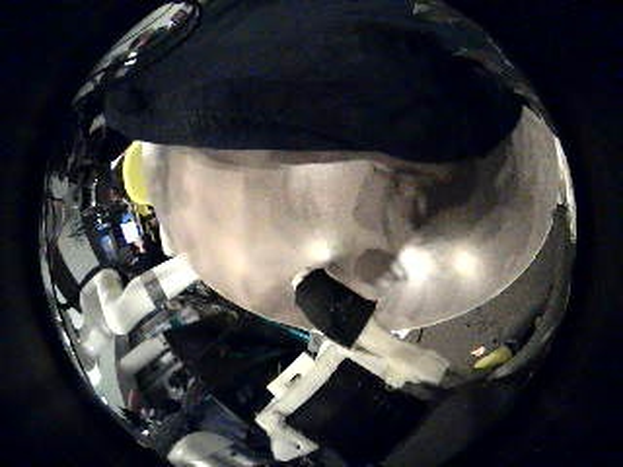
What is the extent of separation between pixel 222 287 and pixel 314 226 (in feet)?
0.58

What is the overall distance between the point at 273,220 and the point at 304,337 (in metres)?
0.27

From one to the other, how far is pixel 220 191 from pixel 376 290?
0.501 feet

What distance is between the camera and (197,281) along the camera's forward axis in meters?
0.36

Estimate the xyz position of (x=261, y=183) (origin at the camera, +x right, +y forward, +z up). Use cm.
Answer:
(-3.2, 10.1, 3.3)

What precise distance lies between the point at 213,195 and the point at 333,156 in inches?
4.80

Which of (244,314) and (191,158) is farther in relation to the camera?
(244,314)

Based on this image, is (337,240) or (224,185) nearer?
(337,240)

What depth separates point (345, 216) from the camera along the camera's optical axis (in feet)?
0.27

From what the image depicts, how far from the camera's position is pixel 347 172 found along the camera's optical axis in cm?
7.5

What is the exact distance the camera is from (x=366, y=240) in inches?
3.23

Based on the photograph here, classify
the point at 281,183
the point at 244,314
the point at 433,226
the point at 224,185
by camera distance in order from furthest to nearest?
1. the point at 244,314
2. the point at 224,185
3. the point at 281,183
4. the point at 433,226

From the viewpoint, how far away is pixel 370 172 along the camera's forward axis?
70 millimetres

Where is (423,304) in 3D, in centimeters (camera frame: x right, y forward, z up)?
(8.0, 7.7, -5.2)

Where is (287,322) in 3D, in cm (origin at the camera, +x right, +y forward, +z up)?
(-2.1, 14.5, -10.2)

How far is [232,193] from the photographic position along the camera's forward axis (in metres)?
0.12

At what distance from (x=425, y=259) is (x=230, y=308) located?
43.0 centimetres

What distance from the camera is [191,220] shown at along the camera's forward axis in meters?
0.17

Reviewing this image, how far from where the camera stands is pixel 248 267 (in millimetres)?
140

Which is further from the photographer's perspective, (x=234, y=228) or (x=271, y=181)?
(x=234, y=228)

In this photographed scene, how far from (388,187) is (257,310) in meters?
0.18

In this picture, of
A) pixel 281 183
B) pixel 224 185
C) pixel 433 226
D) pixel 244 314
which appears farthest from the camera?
pixel 244 314

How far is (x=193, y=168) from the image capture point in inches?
5.28
